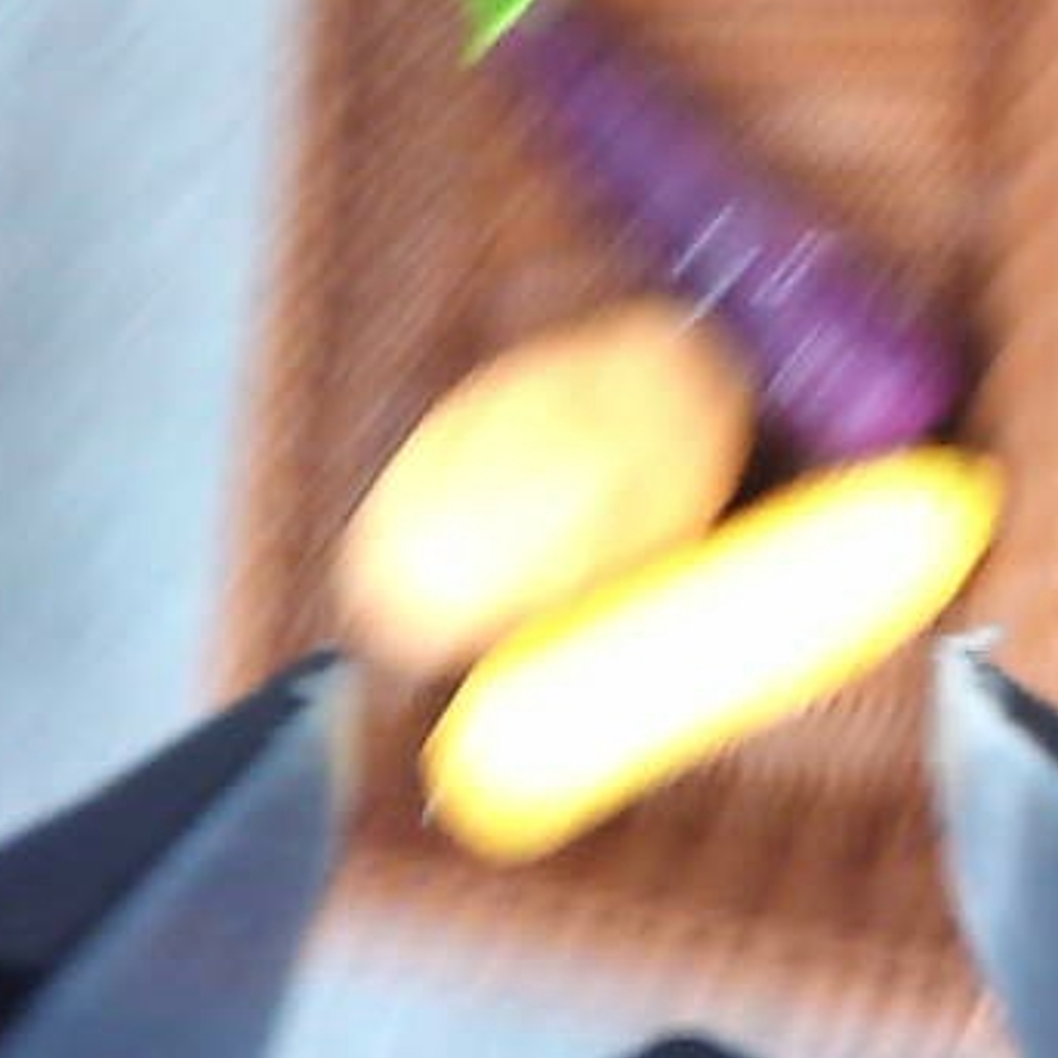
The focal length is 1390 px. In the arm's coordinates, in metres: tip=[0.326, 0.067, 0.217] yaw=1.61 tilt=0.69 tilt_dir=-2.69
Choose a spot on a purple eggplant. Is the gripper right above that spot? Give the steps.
Purple eggplant: pixel (862, 371)
Spot straight below the gripper: (934, 736)
Gap right in the picture ≈ -0.005 m
Gap up in the picture ≈ 0.072 m
Picture right, in the arm's axes = (cos(yaw), sin(yaw)) = (cos(1.61), sin(1.61)) = (-0.039, 0.999)
Picture up, in the arm's axes = (-sin(yaw), cos(yaw)) = (-0.999, -0.039)
Move = gap right × picture right + gap up × picture up = -0.005 × (-0.039, 0.999) + 0.072 × (-0.999, -0.039) = (-0.072, -0.008) m
Target = tip + move = (0.326, 0.067) + (-0.072, -0.008) = (0.254, 0.059) m
Length of the move = √((-0.072)² + (-0.008)²) = 0.072 m
Lined up (within 0.02 m)? 0.072 ≥ 0.02, so no
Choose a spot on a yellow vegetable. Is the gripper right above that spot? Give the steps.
Yellow vegetable: pixel (757, 618)
Spot straight below the gripper: (934, 736)
Gap right in the picture ≈ -0.029 m
Gap up in the picture ≈ 0.022 m
Picture right, in the arm's axes = (cos(yaw), sin(yaw)) = (cos(1.61), sin(1.61)) = (-0.039, 0.999)
Picture up, in the arm's axes = (-sin(yaw), cos(yaw)) = (-0.999, -0.039)
Move = gap right × picture right + gap up × picture up = -0.029 × (-0.039, 0.999) + 0.022 × (-0.999, -0.039) = (-0.021, -0.030) m
Target = tip + move = (0.326, 0.067) + (-0.021, -0.030) = (0.305, 0.037) m
Length of the move = √((-0.021)² + (-0.030)²) = 0.037 m
Lined up (within 0.02 m)? 0.037 ≥ 0.02, so no
